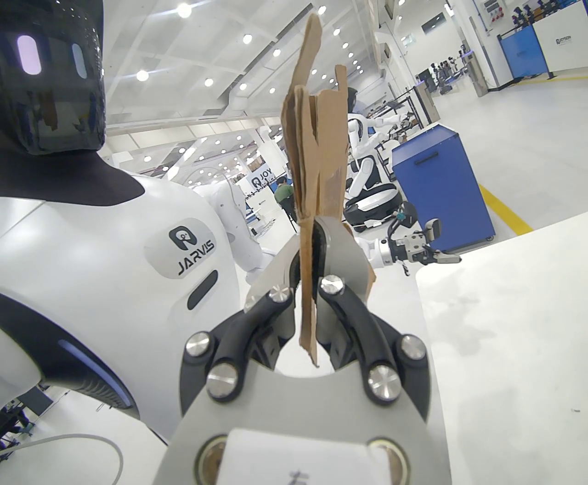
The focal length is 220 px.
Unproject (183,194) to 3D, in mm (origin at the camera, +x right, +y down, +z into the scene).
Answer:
(-185, -61, 343)

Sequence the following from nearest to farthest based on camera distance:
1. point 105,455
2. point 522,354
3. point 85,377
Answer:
point 85,377
point 522,354
point 105,455

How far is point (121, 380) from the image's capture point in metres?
0.22

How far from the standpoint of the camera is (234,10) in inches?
138.00

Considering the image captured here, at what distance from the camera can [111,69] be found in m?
3.22

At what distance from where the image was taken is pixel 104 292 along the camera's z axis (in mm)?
200

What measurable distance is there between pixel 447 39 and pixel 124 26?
6951 millimetres

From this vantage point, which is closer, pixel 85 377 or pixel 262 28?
pixel 85 377

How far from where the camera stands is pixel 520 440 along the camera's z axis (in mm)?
308

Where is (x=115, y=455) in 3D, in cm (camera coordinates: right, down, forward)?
(-149.0, 178.5, 151.5)

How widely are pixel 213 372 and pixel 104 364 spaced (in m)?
0.25

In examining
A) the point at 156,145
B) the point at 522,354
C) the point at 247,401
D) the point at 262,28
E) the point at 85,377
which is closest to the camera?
the point at 247,401

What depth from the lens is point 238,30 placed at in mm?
3952

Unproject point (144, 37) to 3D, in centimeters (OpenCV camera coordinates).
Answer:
(-241.1, -301.1, 307.1)

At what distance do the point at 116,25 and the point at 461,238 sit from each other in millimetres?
4849

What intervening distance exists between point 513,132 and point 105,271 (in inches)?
170.63

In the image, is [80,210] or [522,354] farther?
[522,354]

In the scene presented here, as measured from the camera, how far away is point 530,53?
3761 mm

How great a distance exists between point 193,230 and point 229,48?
5.60 m

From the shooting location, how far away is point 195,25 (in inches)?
132.97

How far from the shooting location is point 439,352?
50.4 centimetres

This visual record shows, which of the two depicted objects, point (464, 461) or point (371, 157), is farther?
point (371, 157)

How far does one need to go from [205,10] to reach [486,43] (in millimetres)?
5618
